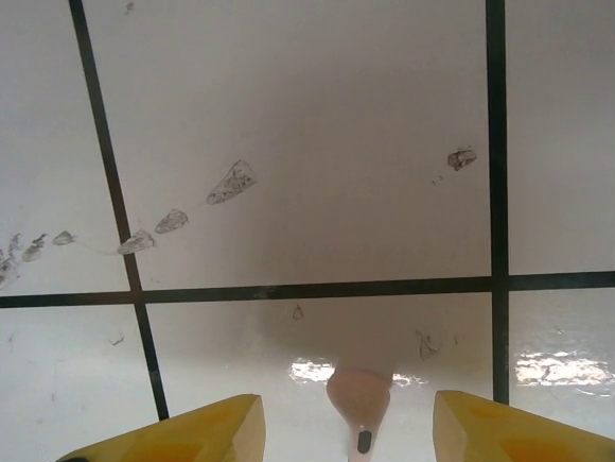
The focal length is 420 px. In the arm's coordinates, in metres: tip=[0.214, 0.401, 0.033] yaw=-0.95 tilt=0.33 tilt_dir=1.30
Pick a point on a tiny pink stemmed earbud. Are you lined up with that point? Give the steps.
Tiny pink stemmed earbud: at (357, 398)
Going straight down, the gripper lands at: (362, 373)
Gap right in the picture ≈ -0.002 m
Gap up in the picture ≈ -0.006 m
Picture right, in the arm's axes = (cos(yaw), sin(yaw)) = (cos(-0.95), sin(-0.95)) = (0.582, -0.813)
Picture up, in the arm's axes = (-sin(yaw), cos(yaw)) = (0.813, 0.582)
Move = gap right × picture right + gap up × picture up = -0.002 × (0.582, -0.813) + (-0.006) × (0.813, 0.582) = (-0.006, -0.002) m
Target = tip + move = (0.214, 0.401) + (-0.006, -0.002) = (0.208, 0.399) m
Distance to move = √((-0.006)² + (-0.002)²) = 0.006 m
Lined up (within 0.02 m)? 0.006 < 0.02, so yes
